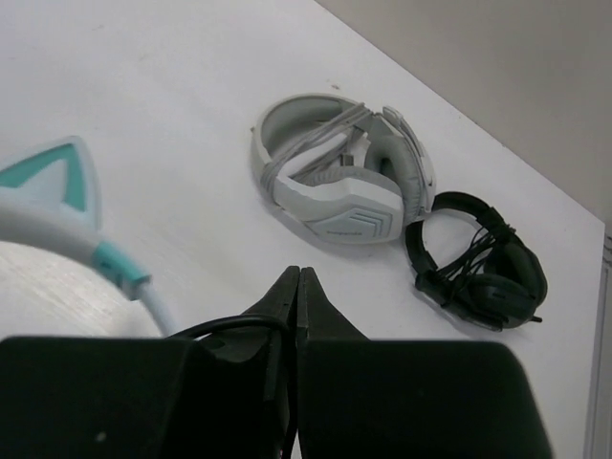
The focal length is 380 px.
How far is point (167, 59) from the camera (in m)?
0.477
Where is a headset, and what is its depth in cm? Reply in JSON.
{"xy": [351, 205], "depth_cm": 37.9}
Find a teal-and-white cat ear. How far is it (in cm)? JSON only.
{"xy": [54, 176], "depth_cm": 15.6}
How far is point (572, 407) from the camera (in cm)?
47.5
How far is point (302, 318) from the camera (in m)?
0.091
